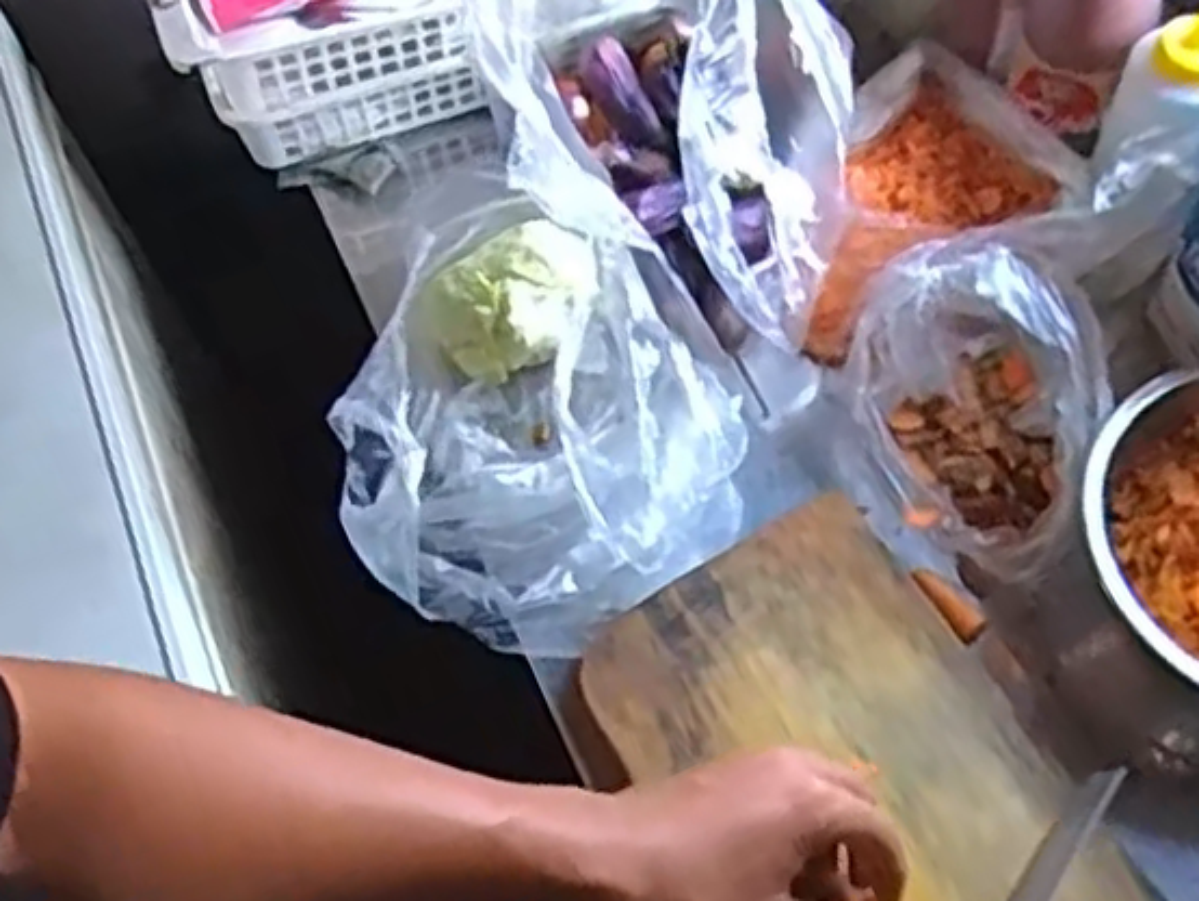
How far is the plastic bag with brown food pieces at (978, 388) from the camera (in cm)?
66.9
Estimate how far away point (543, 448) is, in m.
0.646
